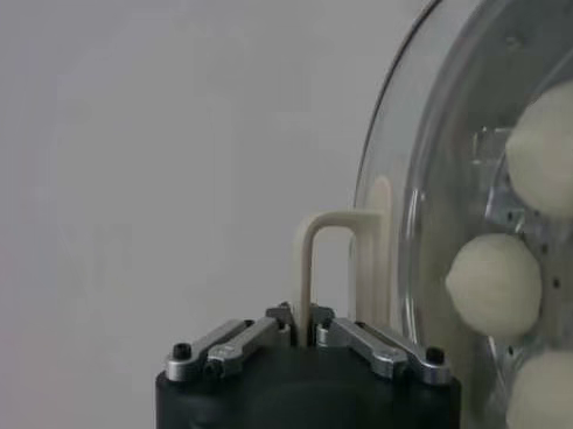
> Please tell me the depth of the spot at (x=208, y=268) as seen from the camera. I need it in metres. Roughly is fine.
I'd estimate 0.48 m.
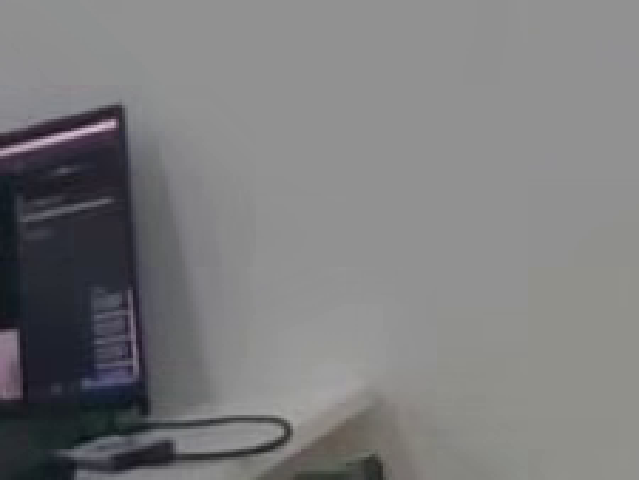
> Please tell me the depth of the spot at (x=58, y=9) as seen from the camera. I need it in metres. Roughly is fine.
I'd estimate 0.90 m.
